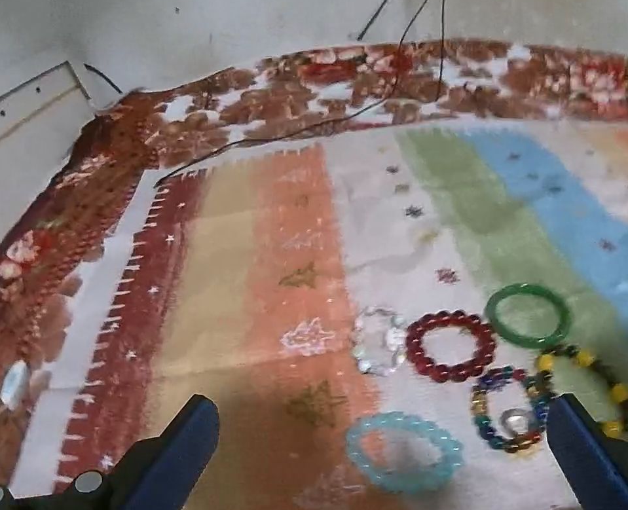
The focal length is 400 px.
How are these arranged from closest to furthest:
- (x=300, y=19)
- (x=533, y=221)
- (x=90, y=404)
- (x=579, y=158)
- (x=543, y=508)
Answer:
1. (x=543, y=508)
2. (x=90, y=404)
3. (x=533, y=221)
4. (x=579, y=158)
5. (x=300, y=19)

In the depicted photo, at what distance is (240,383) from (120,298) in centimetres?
19.9

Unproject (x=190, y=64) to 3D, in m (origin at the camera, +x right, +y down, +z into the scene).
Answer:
(-0.353, -0.516, 0.976)

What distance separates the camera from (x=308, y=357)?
30.6cm

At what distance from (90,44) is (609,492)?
129.3 centimetres

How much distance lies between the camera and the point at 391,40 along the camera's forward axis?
931mm

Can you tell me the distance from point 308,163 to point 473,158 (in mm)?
238

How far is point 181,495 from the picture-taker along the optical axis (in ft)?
0.269

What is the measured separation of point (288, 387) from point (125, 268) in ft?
0.919

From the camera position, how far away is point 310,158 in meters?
0.595

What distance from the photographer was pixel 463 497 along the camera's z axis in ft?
0.635

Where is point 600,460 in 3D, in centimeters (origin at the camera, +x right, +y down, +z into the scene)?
(6.0, 4.4, 6.2)

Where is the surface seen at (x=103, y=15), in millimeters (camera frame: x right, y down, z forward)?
(-615, -665, 862)

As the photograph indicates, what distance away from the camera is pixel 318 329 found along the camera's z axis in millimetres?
327

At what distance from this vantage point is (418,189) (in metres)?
0.484

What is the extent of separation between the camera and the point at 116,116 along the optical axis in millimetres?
857

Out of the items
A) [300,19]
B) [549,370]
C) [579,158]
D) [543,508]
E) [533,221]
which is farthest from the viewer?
[300,19]

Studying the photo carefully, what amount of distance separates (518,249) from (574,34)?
3.087 ft

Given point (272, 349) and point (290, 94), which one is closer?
point (272, 349)

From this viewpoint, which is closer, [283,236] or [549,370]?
[549,370]

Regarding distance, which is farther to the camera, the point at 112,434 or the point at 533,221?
the point at 533,221

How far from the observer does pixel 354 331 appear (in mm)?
319

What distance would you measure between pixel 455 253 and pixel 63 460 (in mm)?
404
